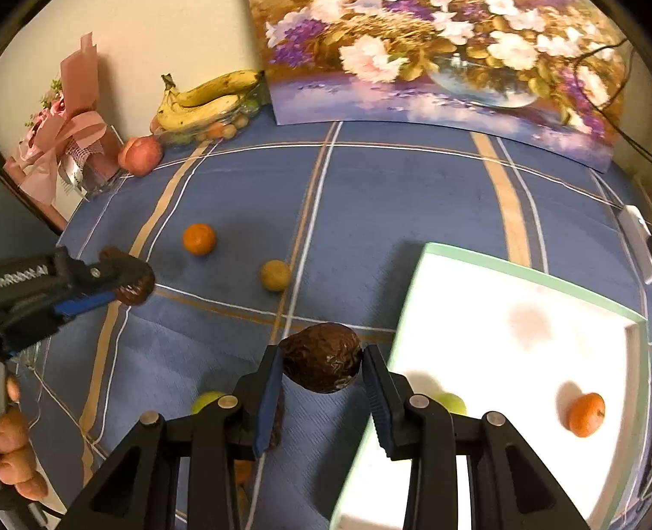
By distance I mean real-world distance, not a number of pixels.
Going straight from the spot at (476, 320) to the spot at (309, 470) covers 17.0 centimeters.
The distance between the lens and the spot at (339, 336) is 11.3 centimeters.
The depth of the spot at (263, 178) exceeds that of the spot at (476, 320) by 11.9 centimeters.
